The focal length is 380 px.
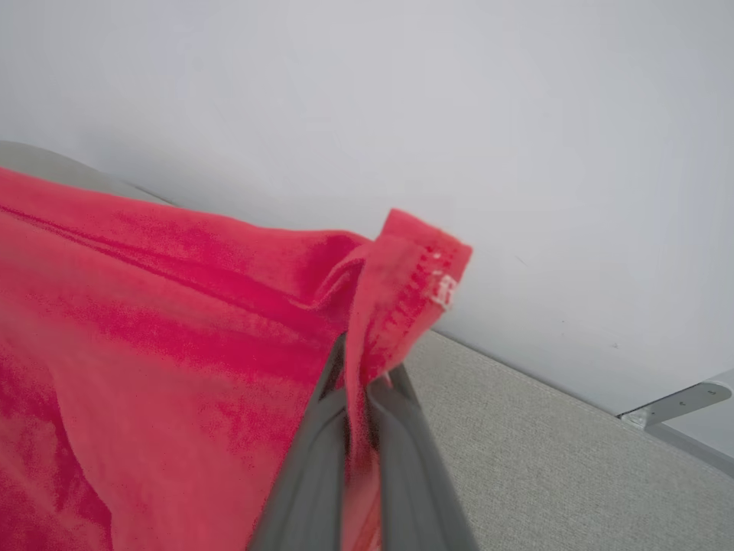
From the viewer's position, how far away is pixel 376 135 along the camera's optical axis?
364mm

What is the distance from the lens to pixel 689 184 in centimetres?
28.7

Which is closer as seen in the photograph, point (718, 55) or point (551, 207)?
point (718, 55)

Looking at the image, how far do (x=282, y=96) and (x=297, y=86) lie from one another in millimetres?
24

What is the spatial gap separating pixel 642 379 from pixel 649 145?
33.3 centimetres

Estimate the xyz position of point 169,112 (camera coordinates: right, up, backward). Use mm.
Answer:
(-243, 201, -451)

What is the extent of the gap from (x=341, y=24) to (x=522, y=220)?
0.240 meters

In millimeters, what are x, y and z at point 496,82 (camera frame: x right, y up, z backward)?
(96, 143, -281)

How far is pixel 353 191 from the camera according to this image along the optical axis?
43.5cm

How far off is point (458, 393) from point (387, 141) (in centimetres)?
24.8

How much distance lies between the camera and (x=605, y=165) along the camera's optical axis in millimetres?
301

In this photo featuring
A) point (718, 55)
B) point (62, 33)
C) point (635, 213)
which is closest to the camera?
point (718, 55)

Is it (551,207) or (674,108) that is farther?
(551,207)

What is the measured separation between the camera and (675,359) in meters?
0.441

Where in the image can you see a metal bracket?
(677,402)

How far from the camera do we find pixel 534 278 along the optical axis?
0.432 m

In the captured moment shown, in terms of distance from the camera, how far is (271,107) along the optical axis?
1.267 ft

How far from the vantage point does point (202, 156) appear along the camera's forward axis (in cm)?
49.5
